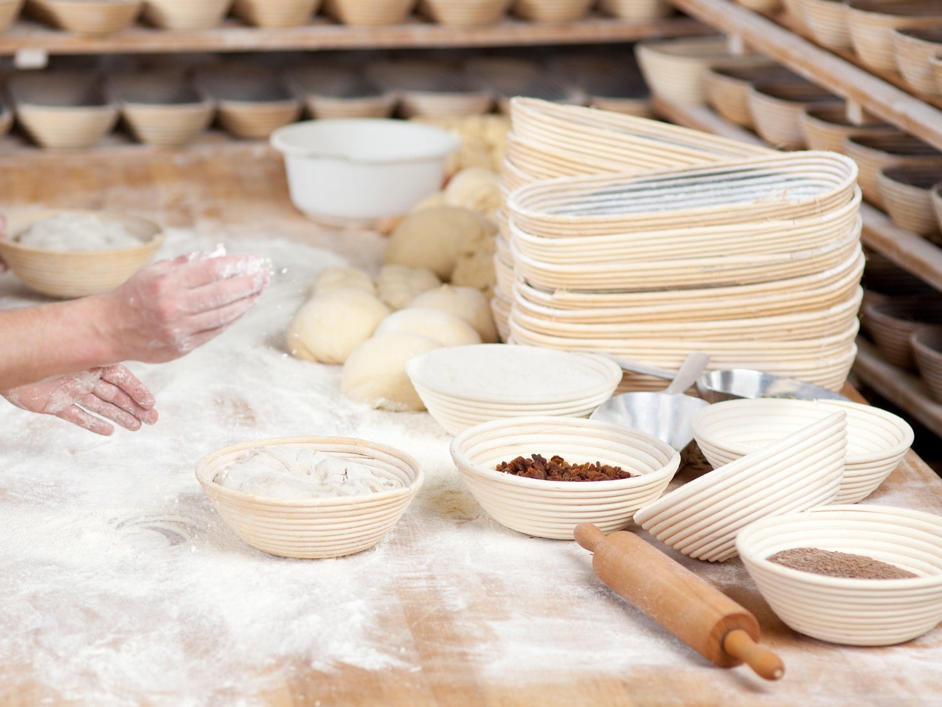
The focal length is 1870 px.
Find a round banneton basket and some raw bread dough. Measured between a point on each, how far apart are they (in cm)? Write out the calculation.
Round banneton basket: pixel (563, 496), depth: about 183.7 cm
Raw bread dough: pixel (301, 475), depth: about 187.4 cm
Difference in the image plane: about 25.8 cm
Depth difference = 187.4 - 183.7 = 3.7 cm
Total distance = sqrt(difference in the image plane^2 + depth difference^2) = sqrt(25.8^2 + 3.7^2) = 26.1 cm
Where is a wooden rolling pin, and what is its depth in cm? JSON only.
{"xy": [678, 601], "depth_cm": 168.9}
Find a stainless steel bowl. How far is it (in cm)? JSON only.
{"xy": [756, 386], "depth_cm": 216.5}
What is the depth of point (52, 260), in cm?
253.9
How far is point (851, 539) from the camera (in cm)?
179.5
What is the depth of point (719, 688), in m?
1.65
